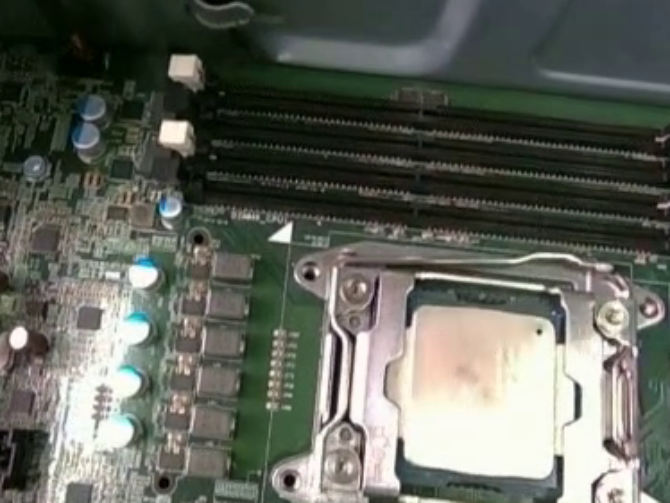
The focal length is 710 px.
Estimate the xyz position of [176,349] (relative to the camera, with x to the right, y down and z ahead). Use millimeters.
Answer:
(-43, 27, 189)

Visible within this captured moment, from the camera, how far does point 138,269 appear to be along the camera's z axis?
0.185 meters

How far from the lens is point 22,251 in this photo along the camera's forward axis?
0.632 ft

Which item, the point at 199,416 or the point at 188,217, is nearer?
the point at 199,416

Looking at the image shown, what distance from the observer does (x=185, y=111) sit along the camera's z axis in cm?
19.0

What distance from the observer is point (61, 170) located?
0.656 ft

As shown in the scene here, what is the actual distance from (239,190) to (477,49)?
0.078 meters

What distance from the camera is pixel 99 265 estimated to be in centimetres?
19.4

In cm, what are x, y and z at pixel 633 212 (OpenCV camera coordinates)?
(8.4, -1.1, 20.9)

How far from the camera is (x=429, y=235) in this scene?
0.204 m

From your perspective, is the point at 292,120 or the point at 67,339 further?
the point at 292,120

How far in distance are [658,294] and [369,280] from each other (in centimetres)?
8.2

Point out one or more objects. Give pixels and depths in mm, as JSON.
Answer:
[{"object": "cover", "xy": [353, 380], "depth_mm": 187}, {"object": "cpu", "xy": [484, 380], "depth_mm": 187}]

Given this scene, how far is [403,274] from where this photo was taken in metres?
0.194

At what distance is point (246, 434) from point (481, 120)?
111 millimetres

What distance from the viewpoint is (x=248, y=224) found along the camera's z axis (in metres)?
0.201

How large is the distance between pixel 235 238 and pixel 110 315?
41mm
